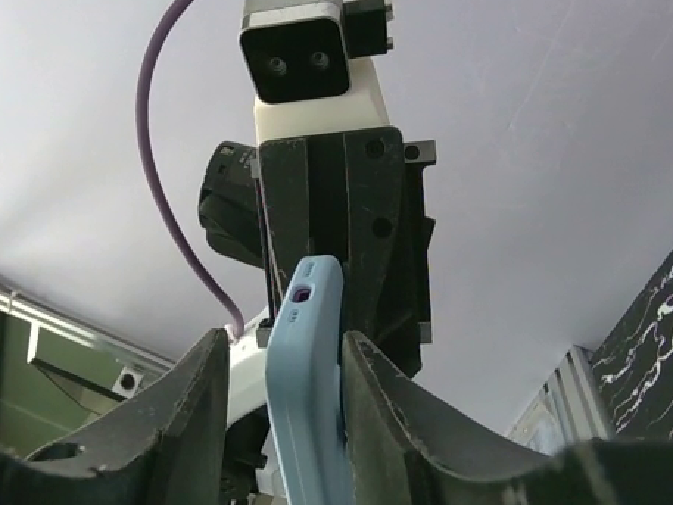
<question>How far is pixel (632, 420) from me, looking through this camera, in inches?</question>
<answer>roughly 23.9 in</answer>
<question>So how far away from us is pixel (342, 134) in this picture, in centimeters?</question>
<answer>roughly 23.9 cm</answer>
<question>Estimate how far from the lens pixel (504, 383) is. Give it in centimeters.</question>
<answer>roughly 83.2 cm</answer>
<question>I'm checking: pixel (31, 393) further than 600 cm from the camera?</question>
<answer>no</answer>
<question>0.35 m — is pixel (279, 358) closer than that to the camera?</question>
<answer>yes</answer>
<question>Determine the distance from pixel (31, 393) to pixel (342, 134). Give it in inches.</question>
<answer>roughly 139.5 in</answer>
